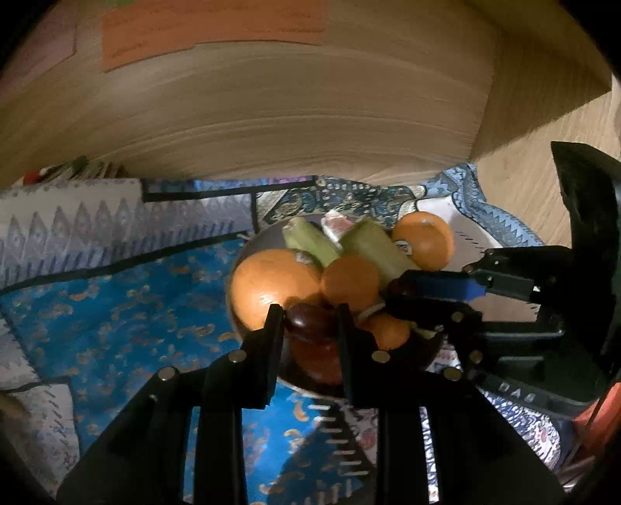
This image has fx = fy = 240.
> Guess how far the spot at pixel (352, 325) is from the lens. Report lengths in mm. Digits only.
98
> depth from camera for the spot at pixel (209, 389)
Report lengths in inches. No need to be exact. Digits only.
2
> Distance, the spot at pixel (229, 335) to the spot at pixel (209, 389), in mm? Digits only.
119
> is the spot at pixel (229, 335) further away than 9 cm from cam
Yes.
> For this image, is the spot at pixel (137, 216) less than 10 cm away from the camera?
No.
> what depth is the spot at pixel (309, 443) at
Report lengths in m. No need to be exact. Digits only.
0.12
